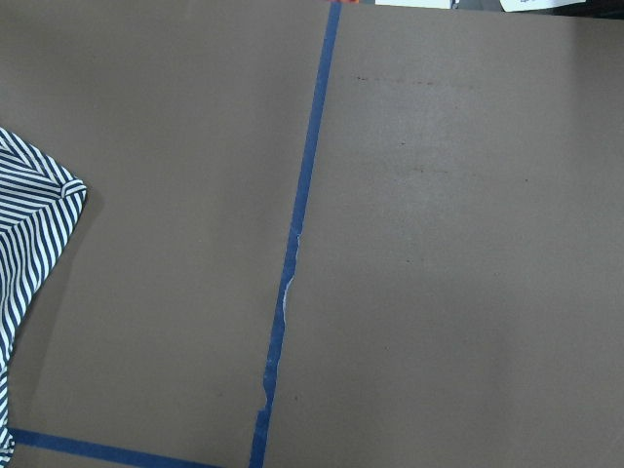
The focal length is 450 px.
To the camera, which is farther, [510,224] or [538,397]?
[510,224]

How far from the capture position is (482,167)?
0.36m

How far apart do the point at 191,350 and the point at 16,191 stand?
0.679ft

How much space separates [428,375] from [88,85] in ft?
1.25

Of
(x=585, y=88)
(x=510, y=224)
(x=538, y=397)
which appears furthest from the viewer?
(x=585, y=88)

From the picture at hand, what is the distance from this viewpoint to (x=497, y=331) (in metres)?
0.33

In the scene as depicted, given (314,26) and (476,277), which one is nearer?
(476,277)

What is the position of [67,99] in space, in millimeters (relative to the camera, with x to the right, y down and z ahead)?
(-223, -120, 408)

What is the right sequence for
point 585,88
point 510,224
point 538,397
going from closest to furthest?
point 538,397 < point 510,224 < point 585,88

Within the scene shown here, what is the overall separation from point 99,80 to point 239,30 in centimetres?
13.5

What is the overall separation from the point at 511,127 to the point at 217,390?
0.31 metres

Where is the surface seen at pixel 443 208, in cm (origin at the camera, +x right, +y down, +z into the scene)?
(10.2, -1.9, 35.3)

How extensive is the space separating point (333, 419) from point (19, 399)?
23.6 cm

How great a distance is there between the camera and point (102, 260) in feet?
1.19

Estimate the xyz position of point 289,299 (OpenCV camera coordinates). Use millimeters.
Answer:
(-18, 51, 342)

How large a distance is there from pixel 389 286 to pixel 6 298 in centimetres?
29.6

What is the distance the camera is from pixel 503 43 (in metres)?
0.39

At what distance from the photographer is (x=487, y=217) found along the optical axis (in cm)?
34.9

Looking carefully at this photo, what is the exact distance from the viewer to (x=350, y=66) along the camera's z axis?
394 millimetres

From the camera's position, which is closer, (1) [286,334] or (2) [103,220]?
(1) [286,334]

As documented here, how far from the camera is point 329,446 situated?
1.025 feet

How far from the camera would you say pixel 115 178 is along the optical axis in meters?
0.38

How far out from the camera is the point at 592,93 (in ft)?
1.22
